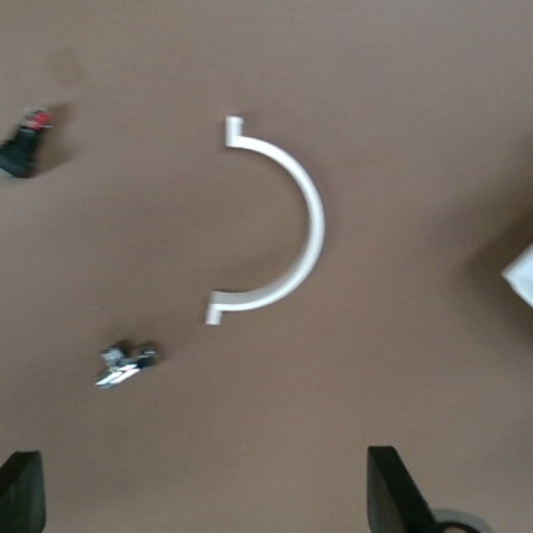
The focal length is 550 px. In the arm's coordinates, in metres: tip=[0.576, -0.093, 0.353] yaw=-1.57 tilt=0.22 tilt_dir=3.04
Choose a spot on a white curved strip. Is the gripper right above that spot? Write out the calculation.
White curved strip: pixel (249, 300)
Going straight down, the gripper lands at: (240, 201)
Error right in the picture ~ 0.007 m
Error up in the picture ~ -0.092 m
Picture right, in the arm's axes = (cos(yaw), sin(yaw)) = (cos(-1.57), sin(-1.57)) = (0.001, -1.000)
Picture up, in the arm's axes = (-sin(yaw), cos(yaw)) = (1.000, 0.001)
Move = error right * picture right + error up * picture up = 0.007 * (0.001, -1.000) + (-0.092) * (1.000, 0.001) = (-0.092, -0.007) m
New position = tip + move = (0.576, -0.093) + (-0.092, -0.007) = (0.484, -0.100) m
Distance to move = sqrt((-0.092)**2 + (-0.007)**2) = 0.092 m
Lined up (within 0.02 m)? 0.092 >= 0.02, so no
